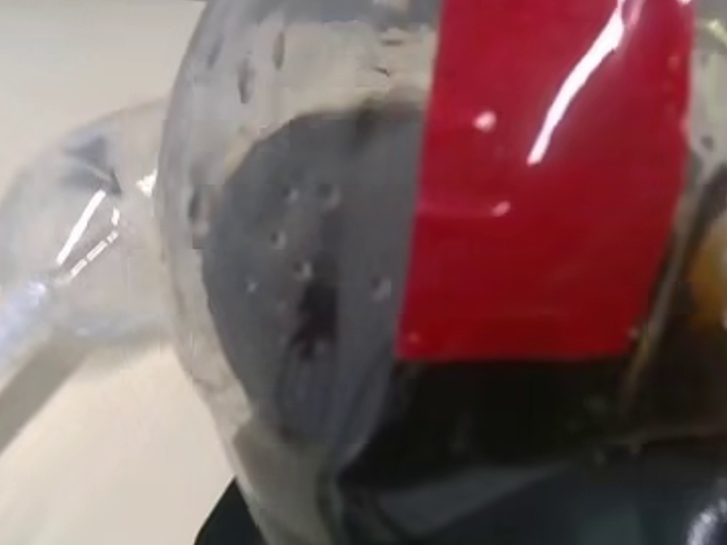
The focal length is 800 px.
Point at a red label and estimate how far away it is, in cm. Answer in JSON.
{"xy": [541, 252], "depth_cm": 7.3}
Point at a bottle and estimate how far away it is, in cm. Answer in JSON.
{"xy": [533, 211], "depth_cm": 7.4}
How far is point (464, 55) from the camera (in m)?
0.08
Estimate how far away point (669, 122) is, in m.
0.08
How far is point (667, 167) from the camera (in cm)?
7.7
